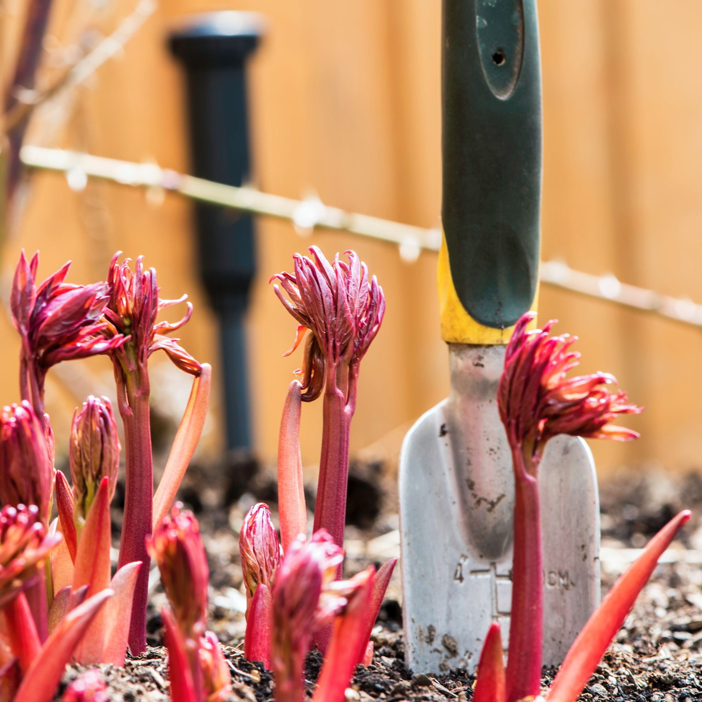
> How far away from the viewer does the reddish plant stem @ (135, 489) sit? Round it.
Approx. 51 centimeters.
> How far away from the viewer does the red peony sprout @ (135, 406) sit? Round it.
Approx. 50 centimeters.
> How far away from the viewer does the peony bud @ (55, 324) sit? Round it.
Approx. 46 centimeters.
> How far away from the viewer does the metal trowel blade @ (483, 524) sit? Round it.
Approx. 58 centimeters.
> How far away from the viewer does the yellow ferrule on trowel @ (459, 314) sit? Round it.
Approx. 57 centimeters.
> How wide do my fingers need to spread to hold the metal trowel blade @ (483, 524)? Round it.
Approx. 8 centimeters.
